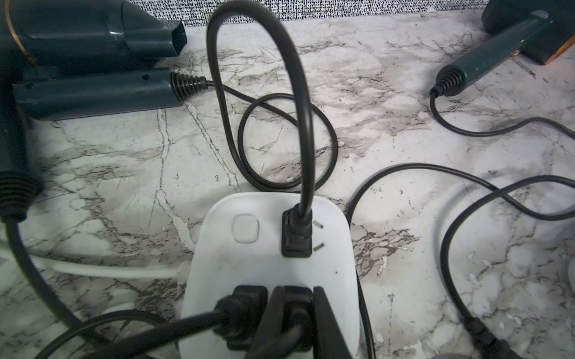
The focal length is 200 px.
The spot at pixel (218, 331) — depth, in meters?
Around 0.068 m.

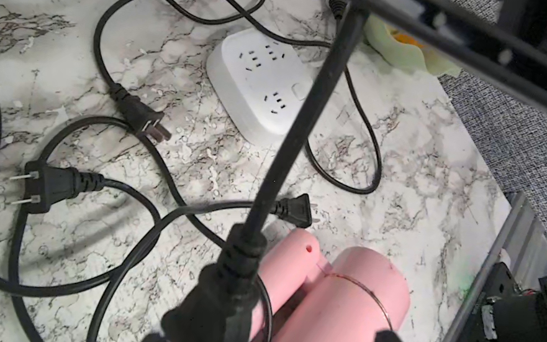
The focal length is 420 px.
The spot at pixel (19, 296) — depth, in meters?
Around 0.217 m.

